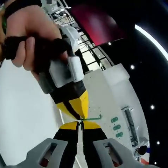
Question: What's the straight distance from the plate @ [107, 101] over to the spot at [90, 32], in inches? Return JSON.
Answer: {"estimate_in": 21.9}

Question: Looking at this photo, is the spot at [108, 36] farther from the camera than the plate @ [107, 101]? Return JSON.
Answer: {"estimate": true}

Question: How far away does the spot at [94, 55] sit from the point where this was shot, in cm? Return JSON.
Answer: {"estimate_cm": 409.9}

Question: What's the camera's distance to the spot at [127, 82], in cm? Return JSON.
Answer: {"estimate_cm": 274.4}

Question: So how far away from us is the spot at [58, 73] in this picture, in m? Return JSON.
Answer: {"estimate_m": 0.083}

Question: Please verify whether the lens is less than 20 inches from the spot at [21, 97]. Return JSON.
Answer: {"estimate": true}

